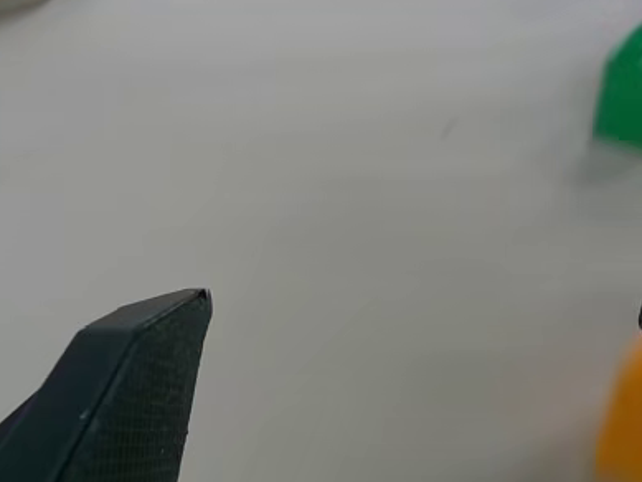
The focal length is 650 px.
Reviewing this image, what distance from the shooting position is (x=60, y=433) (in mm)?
63

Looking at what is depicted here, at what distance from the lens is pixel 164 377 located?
83 millimetres

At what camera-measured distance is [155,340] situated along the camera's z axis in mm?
80

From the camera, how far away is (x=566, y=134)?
0.875 ft

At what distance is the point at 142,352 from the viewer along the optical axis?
0.076 metres

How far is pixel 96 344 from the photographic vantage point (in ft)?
0.247

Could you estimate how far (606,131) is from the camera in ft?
0.861

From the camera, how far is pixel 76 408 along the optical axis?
6.6 centimetres
